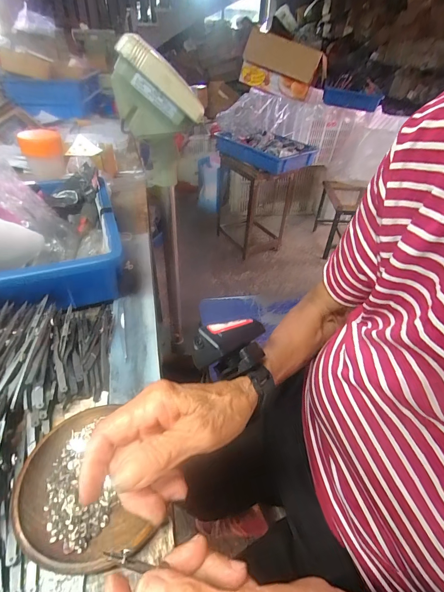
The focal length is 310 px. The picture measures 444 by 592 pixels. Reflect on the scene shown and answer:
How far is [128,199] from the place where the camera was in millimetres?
669

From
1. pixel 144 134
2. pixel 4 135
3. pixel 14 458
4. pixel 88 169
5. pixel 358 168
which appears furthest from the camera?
pixel 358 168

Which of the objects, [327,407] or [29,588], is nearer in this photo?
[29,588]

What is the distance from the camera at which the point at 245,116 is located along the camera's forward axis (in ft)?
4.882

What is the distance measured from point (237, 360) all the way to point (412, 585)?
200mm

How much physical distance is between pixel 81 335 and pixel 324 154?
5.807 feet

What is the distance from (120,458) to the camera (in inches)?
7.99

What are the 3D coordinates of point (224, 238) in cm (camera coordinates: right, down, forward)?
(1.5, -32.3, 175.4)

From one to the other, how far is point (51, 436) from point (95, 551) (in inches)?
3.73

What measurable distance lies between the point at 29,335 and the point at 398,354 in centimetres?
33.4

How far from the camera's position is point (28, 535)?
210mm

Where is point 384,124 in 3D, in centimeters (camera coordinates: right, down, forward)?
(91.7, -97.1, 175.3)

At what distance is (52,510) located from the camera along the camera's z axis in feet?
0.739

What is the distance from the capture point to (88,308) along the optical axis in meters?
0.407

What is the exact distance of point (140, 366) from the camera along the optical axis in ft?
1.087

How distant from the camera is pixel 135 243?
526mm

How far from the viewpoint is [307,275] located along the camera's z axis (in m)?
1.546

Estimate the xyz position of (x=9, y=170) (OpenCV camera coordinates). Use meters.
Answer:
(-0.261, -0.154, 0.380)

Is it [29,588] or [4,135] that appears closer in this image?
[29,588]

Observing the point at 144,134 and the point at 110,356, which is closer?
the point at 110,356

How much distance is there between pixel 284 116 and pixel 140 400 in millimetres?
1755

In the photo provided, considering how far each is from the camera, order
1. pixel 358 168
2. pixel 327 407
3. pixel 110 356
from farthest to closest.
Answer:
pixel 358 168
pixel 110 356
pixel 327 407

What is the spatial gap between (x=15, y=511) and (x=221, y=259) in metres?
1.544
